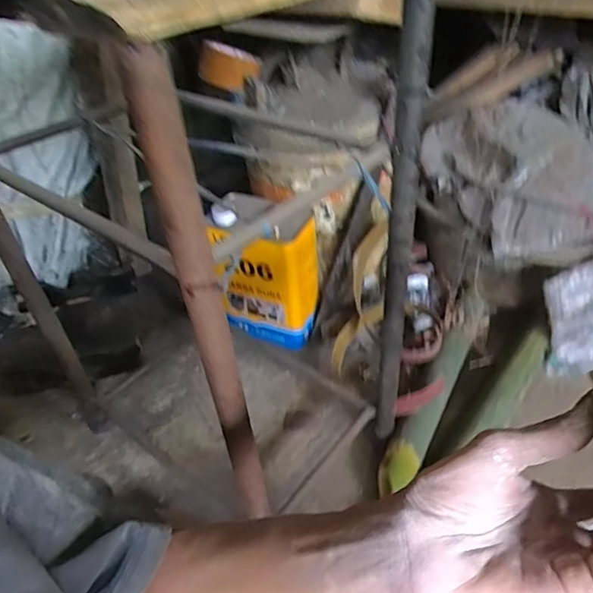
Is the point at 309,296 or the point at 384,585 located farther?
the point at 309,296

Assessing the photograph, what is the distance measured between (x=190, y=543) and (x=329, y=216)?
64.0cm

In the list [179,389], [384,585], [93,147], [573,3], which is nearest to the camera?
[384,585]

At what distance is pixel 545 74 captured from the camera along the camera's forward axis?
901 millimetres

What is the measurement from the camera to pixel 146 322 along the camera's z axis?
1031 mm

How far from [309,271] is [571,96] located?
550 mm

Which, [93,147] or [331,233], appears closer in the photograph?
[331,233]

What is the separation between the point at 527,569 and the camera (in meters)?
0.221

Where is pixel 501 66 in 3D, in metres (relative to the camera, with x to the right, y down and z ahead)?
(0.383, -0.430, 0.936)

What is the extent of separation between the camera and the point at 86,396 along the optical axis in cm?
76.8

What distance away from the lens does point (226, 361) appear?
36.3 centimetres

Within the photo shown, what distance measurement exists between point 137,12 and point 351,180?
61.8 cm

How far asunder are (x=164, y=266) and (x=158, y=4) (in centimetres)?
17.4

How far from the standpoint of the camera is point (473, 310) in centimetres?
85.9

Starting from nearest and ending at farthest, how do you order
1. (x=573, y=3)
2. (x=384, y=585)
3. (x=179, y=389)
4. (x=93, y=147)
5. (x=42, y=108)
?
1. (x=384, y=585)
2. (x=573, y=3)
3. (x=179, y=389)
4. (x=42, y=108)
5. (x=93, y=147)

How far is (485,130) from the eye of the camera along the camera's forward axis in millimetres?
792

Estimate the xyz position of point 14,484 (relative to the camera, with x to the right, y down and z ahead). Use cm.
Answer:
(-15.2, 10.1, 27.7)

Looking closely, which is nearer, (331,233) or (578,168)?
(578,168)

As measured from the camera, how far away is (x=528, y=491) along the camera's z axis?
0.256 meters

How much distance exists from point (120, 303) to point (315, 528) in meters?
0.898

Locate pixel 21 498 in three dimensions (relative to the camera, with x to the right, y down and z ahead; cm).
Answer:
(-14.9, 11.0, 27.8)

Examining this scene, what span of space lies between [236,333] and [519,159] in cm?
55.1

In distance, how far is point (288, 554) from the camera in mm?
258
